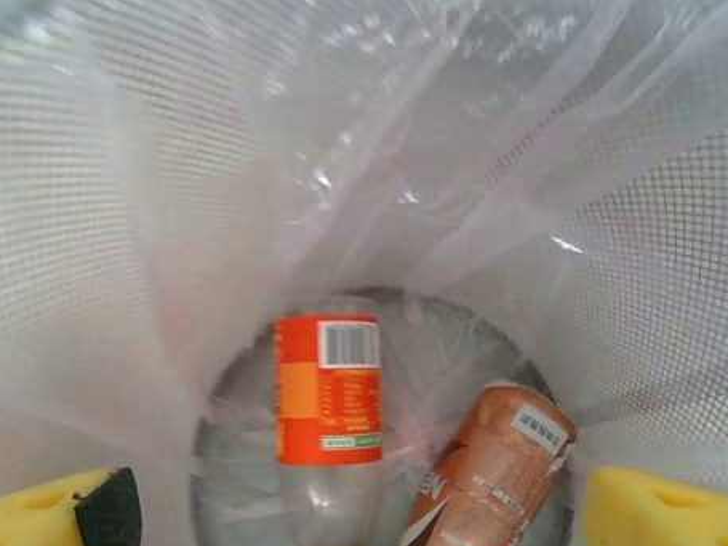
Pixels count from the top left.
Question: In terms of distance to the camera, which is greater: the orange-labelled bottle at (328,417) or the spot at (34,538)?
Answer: The orange-labelled bottle at (328,417), by depth.

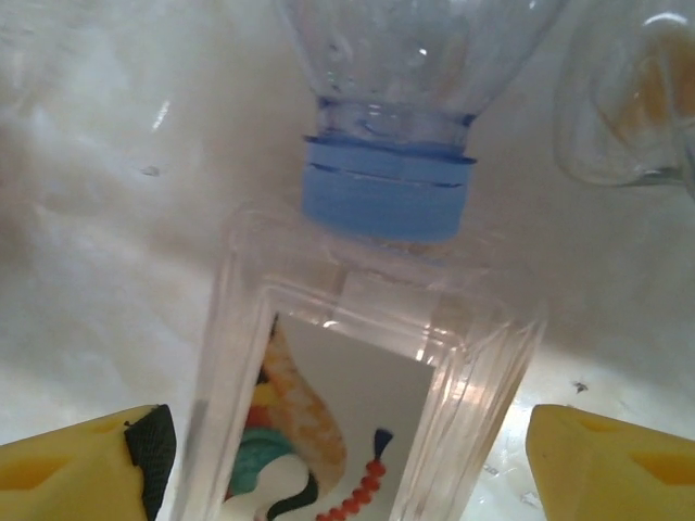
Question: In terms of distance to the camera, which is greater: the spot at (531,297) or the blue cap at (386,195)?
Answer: The spot at (531,297), by depth.

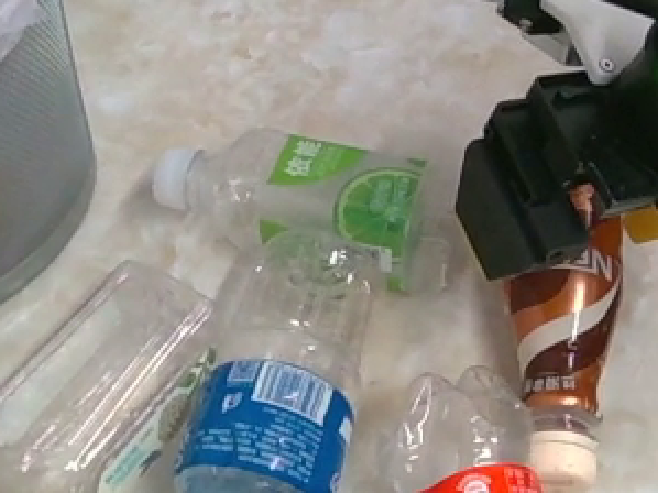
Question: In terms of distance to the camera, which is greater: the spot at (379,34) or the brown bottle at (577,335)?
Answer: The spot at (379,34), by depth.

